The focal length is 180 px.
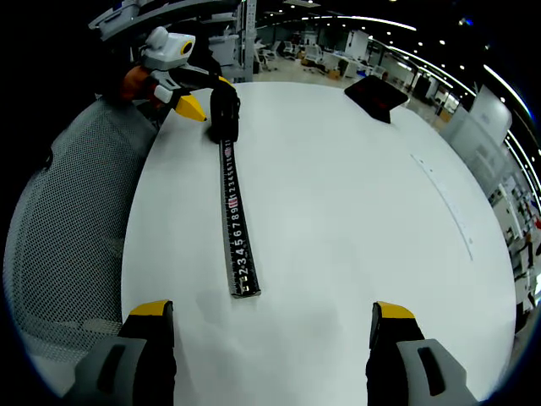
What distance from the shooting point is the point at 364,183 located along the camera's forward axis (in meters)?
0.242

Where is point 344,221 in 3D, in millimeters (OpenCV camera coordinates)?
(87, 7, 206)

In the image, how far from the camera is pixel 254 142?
0.271 m

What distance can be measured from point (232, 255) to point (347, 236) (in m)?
0.129

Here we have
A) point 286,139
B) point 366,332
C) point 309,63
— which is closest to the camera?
point 366,332

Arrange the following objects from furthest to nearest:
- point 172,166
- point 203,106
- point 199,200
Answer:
point 203,106, point 172,166, point 199,200

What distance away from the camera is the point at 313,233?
0.194m

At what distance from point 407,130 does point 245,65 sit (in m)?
0.983

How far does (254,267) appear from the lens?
0.522 ft

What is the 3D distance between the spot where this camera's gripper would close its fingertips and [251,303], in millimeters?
41

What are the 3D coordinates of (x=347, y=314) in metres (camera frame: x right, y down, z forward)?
(0.076, 0.099, 0.149)

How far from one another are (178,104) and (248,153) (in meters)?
0.128

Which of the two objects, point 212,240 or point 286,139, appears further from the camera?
point 286,139

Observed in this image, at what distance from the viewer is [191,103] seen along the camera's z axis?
180 millimetres

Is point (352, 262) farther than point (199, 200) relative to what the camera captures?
No

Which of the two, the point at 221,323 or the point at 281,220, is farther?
the point at 281,220

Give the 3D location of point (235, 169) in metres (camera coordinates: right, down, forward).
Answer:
(-0.049, -0.061, 0.228)

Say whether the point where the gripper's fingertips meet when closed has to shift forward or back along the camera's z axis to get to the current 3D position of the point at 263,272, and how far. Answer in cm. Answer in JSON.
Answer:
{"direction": "forward", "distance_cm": 4.3}

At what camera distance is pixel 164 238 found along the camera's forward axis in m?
0.178

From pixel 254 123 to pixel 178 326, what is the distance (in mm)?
330

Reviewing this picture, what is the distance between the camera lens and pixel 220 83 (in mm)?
242

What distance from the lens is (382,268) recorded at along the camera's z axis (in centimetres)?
17.6

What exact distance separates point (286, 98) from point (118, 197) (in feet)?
1.387

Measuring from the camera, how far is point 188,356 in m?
0.116

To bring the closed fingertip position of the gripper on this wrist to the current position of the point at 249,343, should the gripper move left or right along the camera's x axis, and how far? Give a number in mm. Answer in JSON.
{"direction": "left", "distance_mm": 25}

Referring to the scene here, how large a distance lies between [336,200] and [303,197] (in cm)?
4.3

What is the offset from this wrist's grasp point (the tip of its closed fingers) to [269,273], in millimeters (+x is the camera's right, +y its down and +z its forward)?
(-7, -5, 43)
